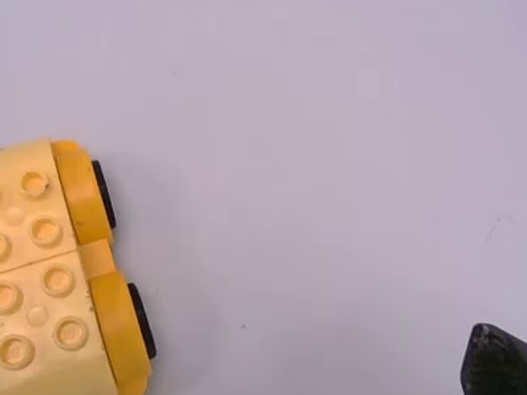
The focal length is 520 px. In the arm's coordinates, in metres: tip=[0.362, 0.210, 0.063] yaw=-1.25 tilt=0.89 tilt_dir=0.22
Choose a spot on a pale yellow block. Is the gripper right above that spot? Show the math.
Pale yellow block: at (13, 212)
Where the gripper would land: (179, 379)
Error right in the image ≈ -0.055 m
Error up in the image ≈ 0.047 m
Image right, in the arm's axes = (cos(yaw), sin(yaw)) = (cos(-1.25), sin(-1.25)) = (0.315, -0.949)
Image up, in the arm's axes = (-sin(yaw), cos(yaw)) = (0.949, 0.315)
Move = error right × image right + error up × image up = -0.055 × (0.315, -0.949) + 0.047 × (0.949, 0.315) = (0.027, 0.067) m
New position = tip + move = (0.362, 0.210) + (0.027, 0.067) = (0.389, 0.277) m
Distance to move = √(0.027² + 0.067²) = 0.072 m
Lined up (within 0.02 m)? 0.072 ≥ 0.02, so no
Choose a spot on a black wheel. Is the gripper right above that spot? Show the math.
Black wheel: at (96, 165)
Where the gripper would land: (179, 379)
Error right in the image ≈ -0.033 m
Error up in the image ≈ 0.071 m
Image right, in the arm's axes = (cos(yaw), sin(yaw)) = (cos(-1.25), sin(-1.25)) = (0.315, -0.949)
Image up, in the arm's axes = (-sin(yaw), cos(yaw)) = (0.949, 0.315)
Move = error right × image right + error up × image up = -0.033 × (0.315, -0.949) + 0.071 × (0.949, 0.315) = (0.057, 0.054) m
New position = tip + move = (0.362, 0.210) + (0.057, 0.054) = (0.419, 0.264) m
Distance to move = √(0.057² + 0.054²) = 0.079 m
Lined up (within 0.02 m)? 0.079 ≥ 0.02, so no
